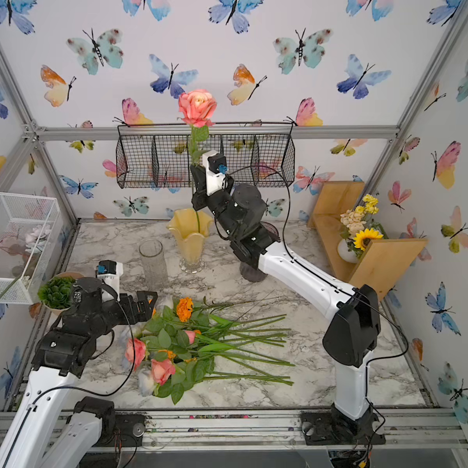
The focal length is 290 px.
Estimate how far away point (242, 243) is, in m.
0.62
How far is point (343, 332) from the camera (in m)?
0.49
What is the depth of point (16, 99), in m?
0.86
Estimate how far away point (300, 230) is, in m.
1.21
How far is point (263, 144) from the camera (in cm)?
97.1
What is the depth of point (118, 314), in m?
0.62
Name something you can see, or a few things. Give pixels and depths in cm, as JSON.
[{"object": "orange marigold flower", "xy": [185, 306], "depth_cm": 88.0}, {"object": "sunflower bouquet in white vase", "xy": [357, 233], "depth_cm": 83.6}, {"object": "pink rose", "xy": [137, 350], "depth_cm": 76.8}, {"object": "clear glass vase", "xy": [151, 250], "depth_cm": 95.5}]
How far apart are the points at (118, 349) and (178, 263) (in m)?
0.36
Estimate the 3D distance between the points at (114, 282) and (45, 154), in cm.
63.5
